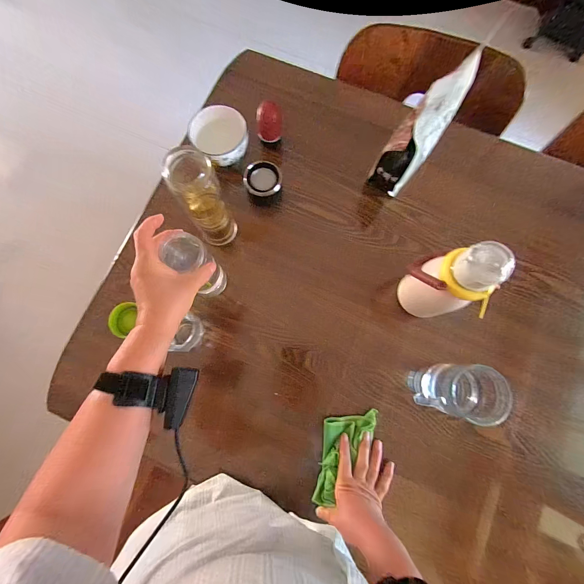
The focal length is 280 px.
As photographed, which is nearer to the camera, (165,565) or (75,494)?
(75,494)

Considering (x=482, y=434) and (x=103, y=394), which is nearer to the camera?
(x=103, y=394)

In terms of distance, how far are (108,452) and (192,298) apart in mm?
185

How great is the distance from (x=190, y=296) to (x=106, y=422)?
163mm

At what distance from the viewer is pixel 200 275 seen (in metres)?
0.374

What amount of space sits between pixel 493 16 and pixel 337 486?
96.34 inches

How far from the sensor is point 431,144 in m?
0.549

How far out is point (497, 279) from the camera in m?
0.349

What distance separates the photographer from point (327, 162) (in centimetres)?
62.5

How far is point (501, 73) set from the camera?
0.615 m

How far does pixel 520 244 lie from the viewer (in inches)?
23.59

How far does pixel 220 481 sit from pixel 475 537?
0.496 metres

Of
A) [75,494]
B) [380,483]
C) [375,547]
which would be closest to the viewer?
[75,494]

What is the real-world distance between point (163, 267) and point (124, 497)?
0.827 ft

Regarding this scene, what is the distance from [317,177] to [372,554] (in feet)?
2.207

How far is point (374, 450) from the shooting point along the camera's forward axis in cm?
49.1

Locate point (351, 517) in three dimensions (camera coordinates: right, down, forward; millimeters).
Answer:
(89, 341, 413)

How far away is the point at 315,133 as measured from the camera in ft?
1.997

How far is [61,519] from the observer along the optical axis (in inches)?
8.74

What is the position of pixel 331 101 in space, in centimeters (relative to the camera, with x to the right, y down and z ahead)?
(8.0, -39.0, 58.8)

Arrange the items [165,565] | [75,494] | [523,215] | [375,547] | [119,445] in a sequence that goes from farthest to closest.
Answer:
[523,215] → [375,547] → [165,565] → [119,445] → [75,494]

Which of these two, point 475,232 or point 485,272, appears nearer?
point 485,272

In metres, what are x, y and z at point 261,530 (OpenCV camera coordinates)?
(-0.038, 0.299, 0.338)
